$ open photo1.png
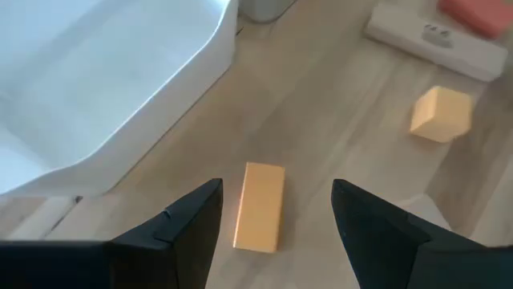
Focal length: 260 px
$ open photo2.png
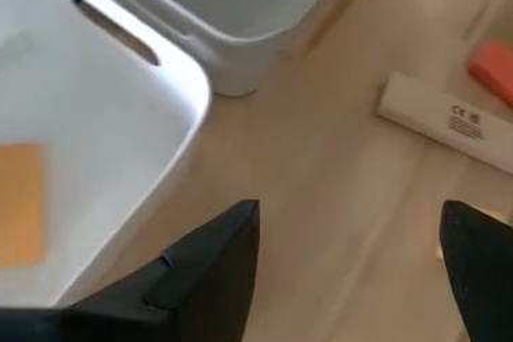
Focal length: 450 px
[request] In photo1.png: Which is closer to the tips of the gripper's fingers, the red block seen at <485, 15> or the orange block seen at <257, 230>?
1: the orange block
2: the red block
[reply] 1
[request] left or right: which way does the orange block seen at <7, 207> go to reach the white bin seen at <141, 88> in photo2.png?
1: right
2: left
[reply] 1
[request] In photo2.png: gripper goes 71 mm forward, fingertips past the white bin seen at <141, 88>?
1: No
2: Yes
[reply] 1
